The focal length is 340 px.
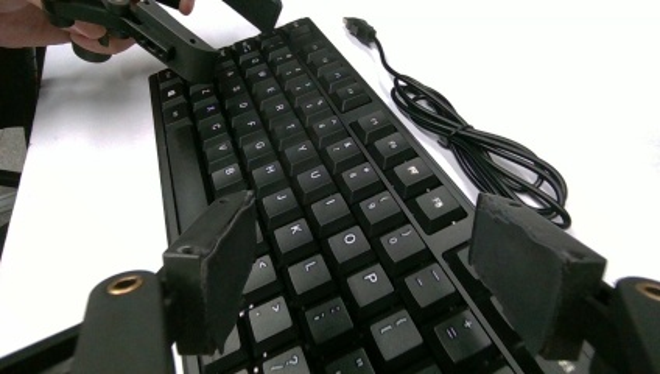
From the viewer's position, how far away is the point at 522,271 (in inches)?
2.89

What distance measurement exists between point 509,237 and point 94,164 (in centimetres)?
23.6

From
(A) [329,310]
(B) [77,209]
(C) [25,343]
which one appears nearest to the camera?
(A) [329,310]

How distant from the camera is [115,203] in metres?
0.191

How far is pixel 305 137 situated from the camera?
0.585 ft

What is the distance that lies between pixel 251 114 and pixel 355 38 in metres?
0.125

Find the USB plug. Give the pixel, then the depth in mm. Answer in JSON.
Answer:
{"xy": [360, 28], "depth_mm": 258}

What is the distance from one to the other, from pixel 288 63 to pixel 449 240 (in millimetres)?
154

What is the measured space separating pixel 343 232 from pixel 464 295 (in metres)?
0.051

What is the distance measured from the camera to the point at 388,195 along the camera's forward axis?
5.77 inches

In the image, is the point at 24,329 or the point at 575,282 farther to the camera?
the point at 24,329

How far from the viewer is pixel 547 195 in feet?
0.494

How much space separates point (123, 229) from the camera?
0.178m

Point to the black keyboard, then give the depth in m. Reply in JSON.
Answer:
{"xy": [312, 179], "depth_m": 0.158}

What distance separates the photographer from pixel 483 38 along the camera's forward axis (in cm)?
24.9

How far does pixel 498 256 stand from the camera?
0.269 feet

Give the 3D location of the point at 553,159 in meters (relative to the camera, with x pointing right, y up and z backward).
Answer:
(0.115, 0.014, -0.174)

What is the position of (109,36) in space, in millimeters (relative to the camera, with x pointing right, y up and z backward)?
(-143, 98, -218)

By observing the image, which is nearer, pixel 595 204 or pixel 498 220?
pixel 498 220
